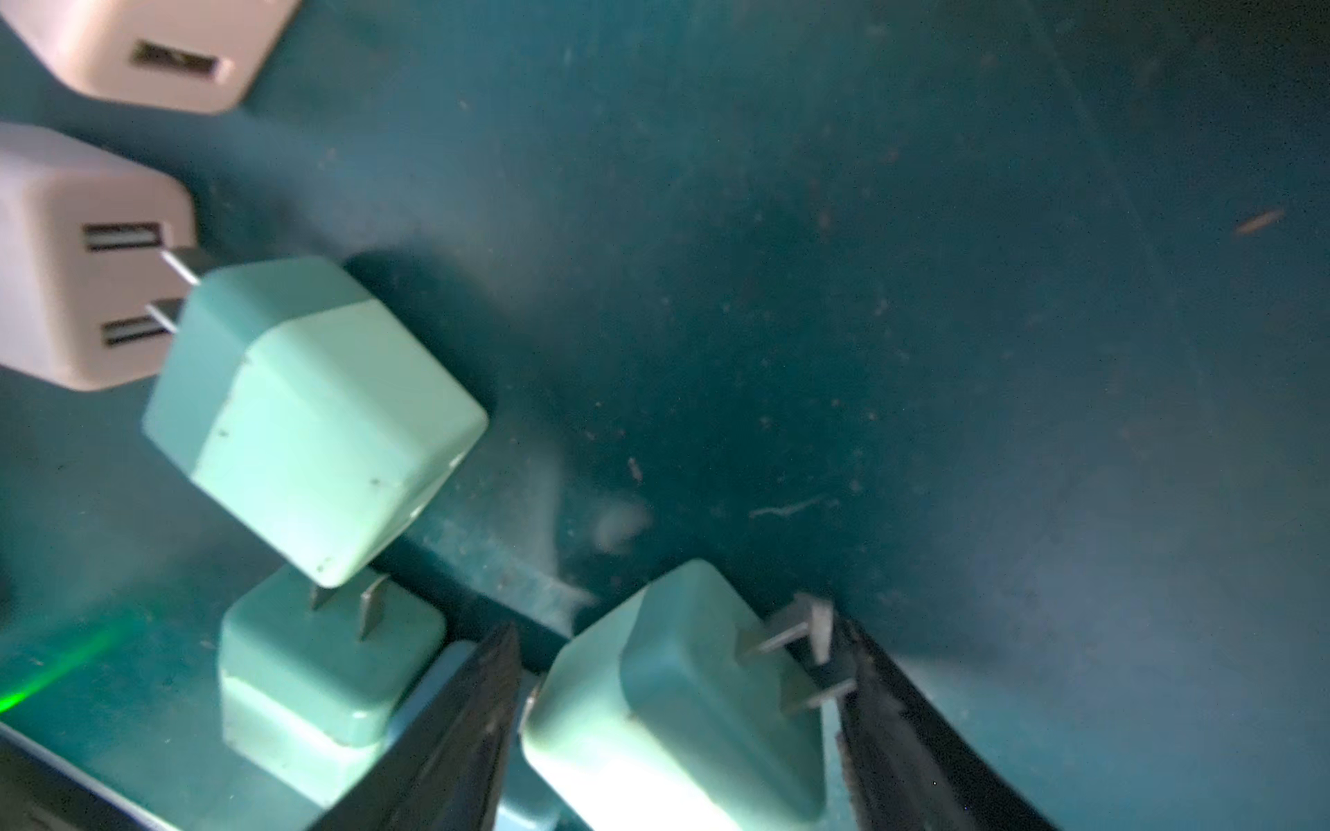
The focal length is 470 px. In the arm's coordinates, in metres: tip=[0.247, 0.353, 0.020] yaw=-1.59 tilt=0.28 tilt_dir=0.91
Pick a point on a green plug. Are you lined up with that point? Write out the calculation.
Green plug: at (647, 728)
Where the gripper would land: (688, 664)
Offset right in the picture: about -0.003 m
Offset up in the picture: about 0.007 m, after correcting for the viewing angle (in raw pixels, the point is below the landing spot)
Picture right, in the arm's axes = (cos(yaw), sin(yaw)) = (cos(-1.59), sin(-1.59)) = (-0.019, -1.000)
Picture up, in the arm's axes = (-sin(yaw), cos(yaw)) = (1.000, -0.019)
Move = offset right * picture right + offset up * picture up = -0.003 * (-0.019, -1.000) + 0.007 * (1.000, -0.019) = (0.007, 0.003) m
New position = tip + move = (0.247, 0.353) + (0.007, 0.003) = (0.254, 0.356) m
Length of the move = sqrt(0.007^2 + 0.003^2) = 0.008 m
Lined up (within 0.02 m)? 0.008 < 0.02, so yes
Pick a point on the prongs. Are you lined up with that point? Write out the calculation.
Prongs: at (789, 638)
Where the gripper would land: (688, 664)
Offset right in the picture: about 0.019 m
Offset up in the picture: about 0.014 m
Picture right, in the arm's axes = (cos(yaw), sin(yaw)) = (cos(-1.59), sin(-1.59)) = (-0.019, -1.000)
Picture up, in the arm's axes = (-sin(yaw), cos(yaw)) = (1.000, -0.019)
Move = offset right * picture right + offset up * picture up = 0.019 * (-0.019, -1.000) + 0.014 * (1.000, -0.019) = (0.014, -0.019) m
New position = tip + move = (0.247, 0.353) + (0.014, -0.019) = (0.261, 0.334) m
Length of the move = sqrt(0.014^2 + (-0.019)^2) = 0.024 m
Lined up (within 0.02 m)? 0.024 >= 0.02, so no
